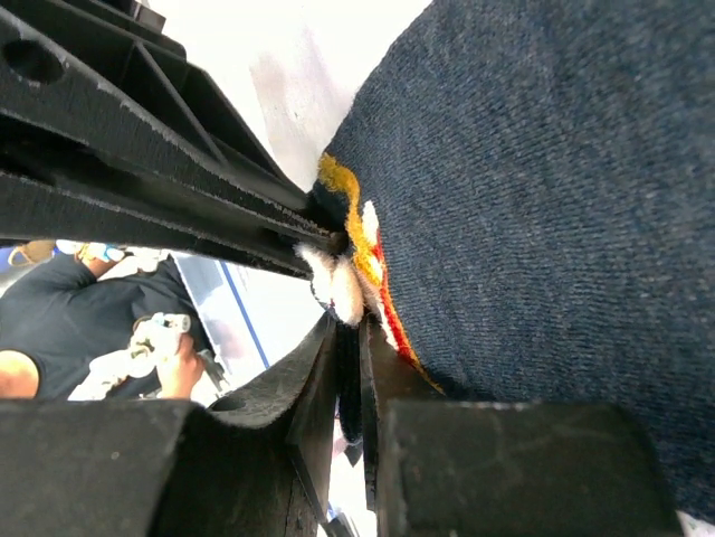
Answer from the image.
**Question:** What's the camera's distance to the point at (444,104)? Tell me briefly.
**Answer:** 69 millimetres from the camera.

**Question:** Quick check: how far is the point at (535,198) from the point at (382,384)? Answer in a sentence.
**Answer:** I get 46 millimetres.

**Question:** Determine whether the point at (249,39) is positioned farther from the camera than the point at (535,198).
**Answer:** yes

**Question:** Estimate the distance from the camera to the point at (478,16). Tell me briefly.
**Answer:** Looks like 60 millimetres.

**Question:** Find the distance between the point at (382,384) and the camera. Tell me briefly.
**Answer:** About 85 millimetres from the camera.

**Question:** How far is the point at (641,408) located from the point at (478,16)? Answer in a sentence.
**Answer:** They're about 57 millimetres apart.

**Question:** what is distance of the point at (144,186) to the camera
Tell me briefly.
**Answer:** Close to 103 millimetres.

